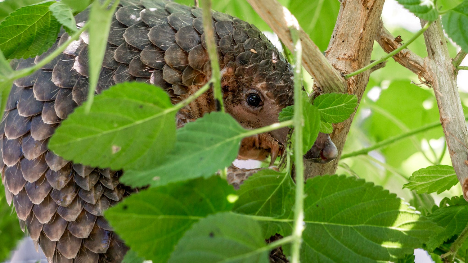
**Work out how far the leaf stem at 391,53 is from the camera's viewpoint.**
approx. 34.8 centimeters

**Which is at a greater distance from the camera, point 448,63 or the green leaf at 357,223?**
point 448,63

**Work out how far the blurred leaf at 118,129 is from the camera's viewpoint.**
approx. 26.2 centimeters

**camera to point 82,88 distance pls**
approx. 46.0 centimeters

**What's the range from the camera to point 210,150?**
approx. 26.2 centimeters

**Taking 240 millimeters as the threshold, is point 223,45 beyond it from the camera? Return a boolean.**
true

